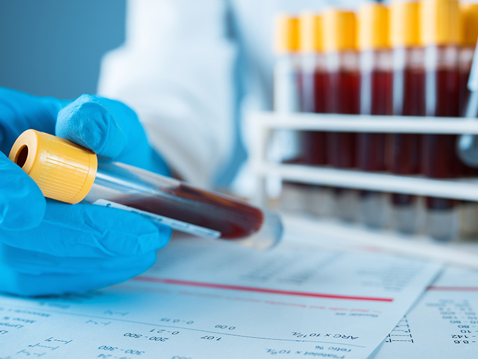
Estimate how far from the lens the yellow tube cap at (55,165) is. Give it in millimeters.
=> Maybe 174 mm.
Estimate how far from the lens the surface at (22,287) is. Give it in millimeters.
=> Maybe 204 mm.
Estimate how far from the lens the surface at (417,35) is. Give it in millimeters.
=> Maybe 266 mm.
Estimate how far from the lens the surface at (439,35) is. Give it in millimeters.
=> Maybe 254 mm.
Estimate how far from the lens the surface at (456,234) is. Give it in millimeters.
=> Maybe 269 mm.
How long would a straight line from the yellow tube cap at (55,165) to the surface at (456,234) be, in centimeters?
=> Somewhere around 16.8 cm.
